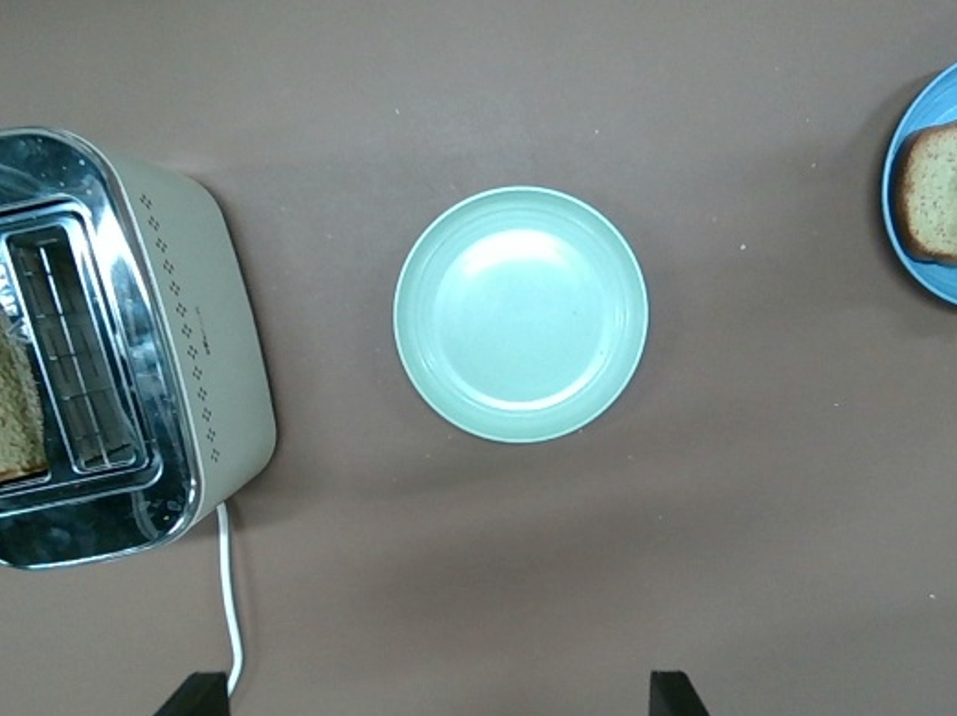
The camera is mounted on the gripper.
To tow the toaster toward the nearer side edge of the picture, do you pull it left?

Yes

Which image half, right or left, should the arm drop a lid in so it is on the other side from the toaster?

Right

